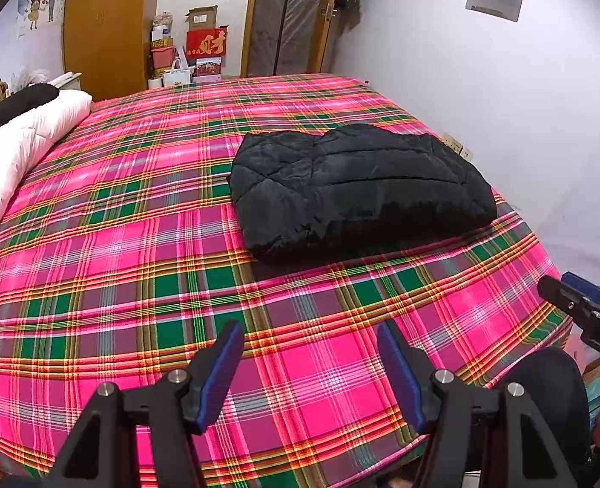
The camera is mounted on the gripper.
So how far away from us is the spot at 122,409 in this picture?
63 mm
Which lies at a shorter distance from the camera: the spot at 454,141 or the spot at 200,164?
the spot at 200,164
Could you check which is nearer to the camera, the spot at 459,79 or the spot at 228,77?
the spot at 459,79
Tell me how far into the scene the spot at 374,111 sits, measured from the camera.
822 mm
